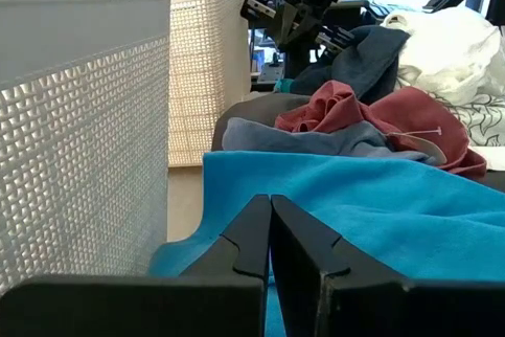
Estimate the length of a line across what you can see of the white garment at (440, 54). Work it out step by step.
True size ≈ 13.8 cm
Endpoints: (399, 64), (503, 40)
Apparent size = √((503 − 399)² + (64 − 40)²) = 107 px
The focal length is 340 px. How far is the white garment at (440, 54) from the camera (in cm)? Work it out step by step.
Depth = focal length × true size / apparent size = 340 × 13.8 / 107 = 43.9 cm
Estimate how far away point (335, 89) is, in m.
0.312
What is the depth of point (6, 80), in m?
0.107
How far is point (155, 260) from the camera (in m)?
0.275
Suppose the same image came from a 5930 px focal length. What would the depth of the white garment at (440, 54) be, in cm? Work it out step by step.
Depth = focal length × true size / apparent size = 5930 × 13.8 / 107 = 764.8 cm
